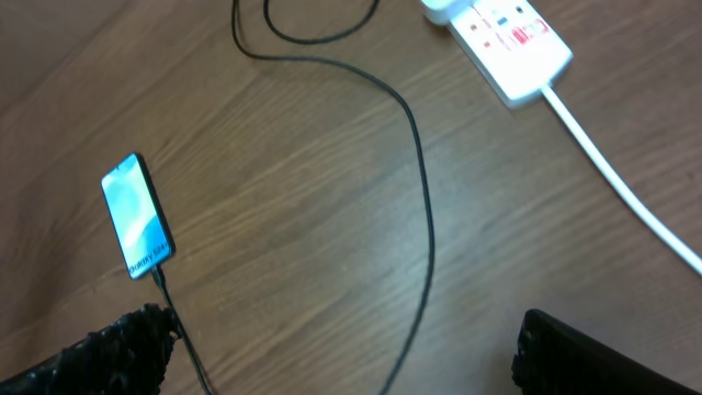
remaining stroke from the gripper tips to the phone - 31.7 cm
the phone lateral side vs the fingertips - Left
